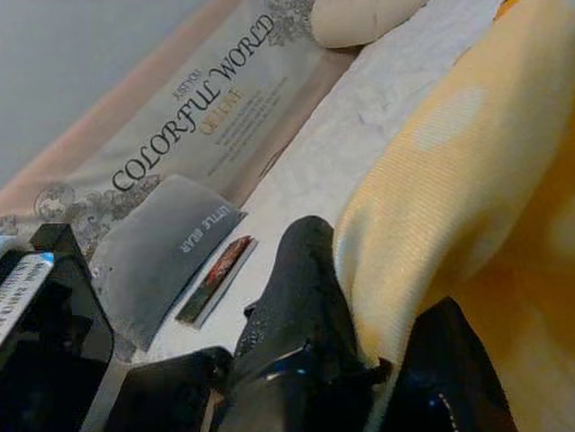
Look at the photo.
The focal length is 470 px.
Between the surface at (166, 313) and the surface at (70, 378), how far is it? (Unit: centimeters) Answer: 97.4cm
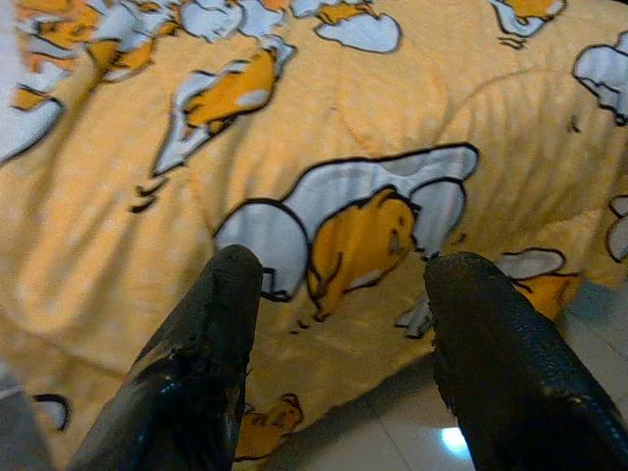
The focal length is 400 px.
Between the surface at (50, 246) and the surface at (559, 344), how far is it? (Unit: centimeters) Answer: 37.1cm
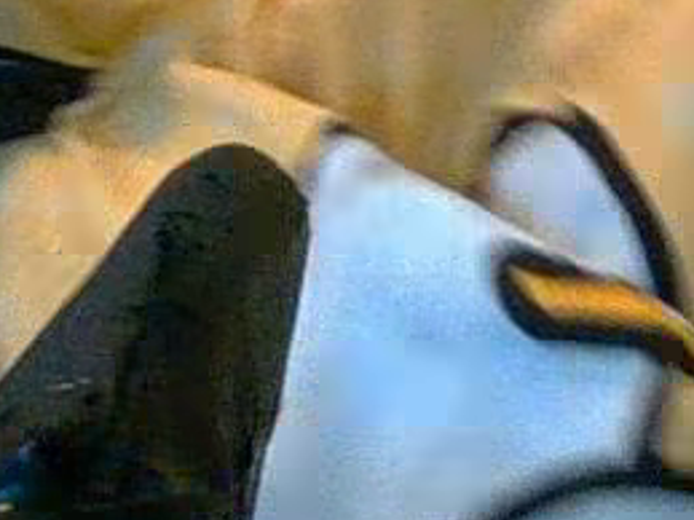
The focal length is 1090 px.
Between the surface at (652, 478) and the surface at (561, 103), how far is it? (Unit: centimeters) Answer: 7.5cm
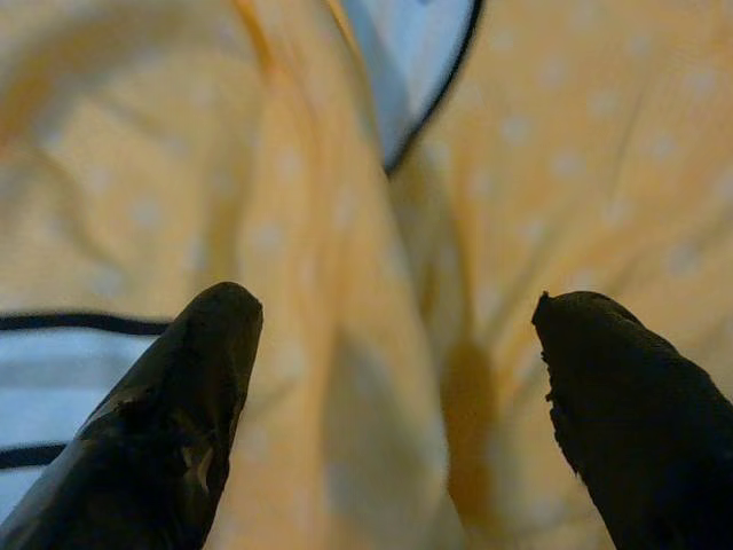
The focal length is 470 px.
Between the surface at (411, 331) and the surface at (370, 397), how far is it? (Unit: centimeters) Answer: 2.2cm
